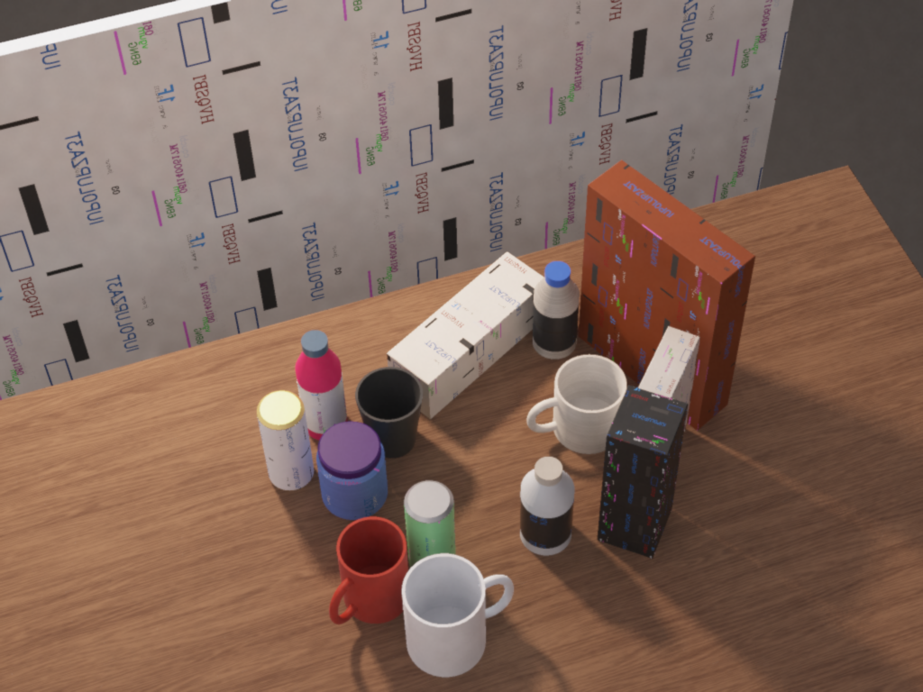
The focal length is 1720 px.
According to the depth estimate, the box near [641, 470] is 1.81 metres from the camera.
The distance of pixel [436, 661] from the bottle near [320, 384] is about 0.34 metres.
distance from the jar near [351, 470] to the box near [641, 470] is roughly 0.32 metres
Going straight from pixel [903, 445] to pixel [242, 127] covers 0.91 metres.
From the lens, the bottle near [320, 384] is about 1.95 metres away.
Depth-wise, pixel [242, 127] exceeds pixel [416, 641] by 0.37 metres.
